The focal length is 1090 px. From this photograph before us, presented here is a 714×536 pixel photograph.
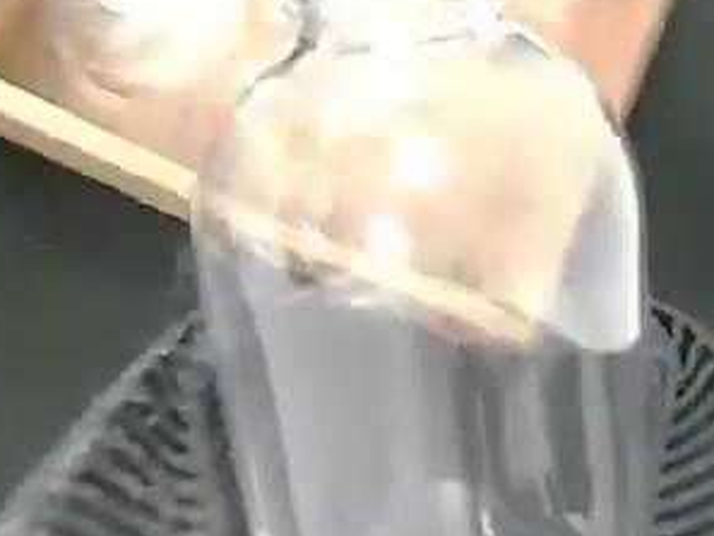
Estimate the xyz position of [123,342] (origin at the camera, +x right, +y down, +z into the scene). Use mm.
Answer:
(-61, 19, 303)

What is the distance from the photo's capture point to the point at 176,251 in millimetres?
307

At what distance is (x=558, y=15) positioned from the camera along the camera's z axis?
0.34m

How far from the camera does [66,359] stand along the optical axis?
300 mm

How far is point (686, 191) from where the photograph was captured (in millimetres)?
372

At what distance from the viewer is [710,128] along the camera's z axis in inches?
14.78

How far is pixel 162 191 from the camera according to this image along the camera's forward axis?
0.896ft

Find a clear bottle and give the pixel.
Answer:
(421, 200)

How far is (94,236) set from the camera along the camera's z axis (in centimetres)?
30.2

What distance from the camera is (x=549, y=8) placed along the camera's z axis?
1.105 feet

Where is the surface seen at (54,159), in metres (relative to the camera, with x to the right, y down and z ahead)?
(-0.079, -0.029, 0.300)
